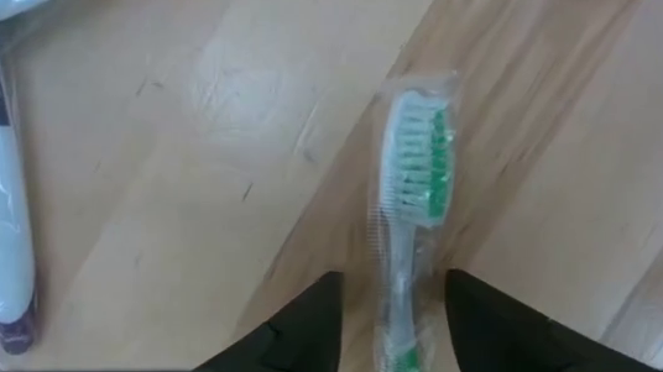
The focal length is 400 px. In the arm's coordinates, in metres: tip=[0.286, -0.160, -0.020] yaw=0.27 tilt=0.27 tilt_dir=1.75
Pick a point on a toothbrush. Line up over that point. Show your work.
Toothbrush: pixel (417, 135)
Spot straight below the gripper: (398, 281)
Offset right in the picture: about 0.002 m
Offset up in the picture: about 0.038 m
Picture right, in the arm's axes = (cos(yaw), sin(yaw)) = (cos(0.27), sin(0.27)) = (0.964, 0.267)
Picture up, in the arm's axes = (-sin(yaw), cos(yaw)) = (-0.267, 0.964)
Move = offset right * picture right + offset up * picture up = 0.002 * (0.964, 0.267) + 0.038 * (-0.267, 0.964) = (-0.008, 0.037) m
New position = tip + move = (0.286, -0.160) + (-0.008, 0.037) = (0.278, -0.123) m
Distance to move = sqrt((-0.008)^2 + 0.037^2) = 0.038 m
Lined up before moving (within 0.02 m)? 0.038 >= 0.02, so no
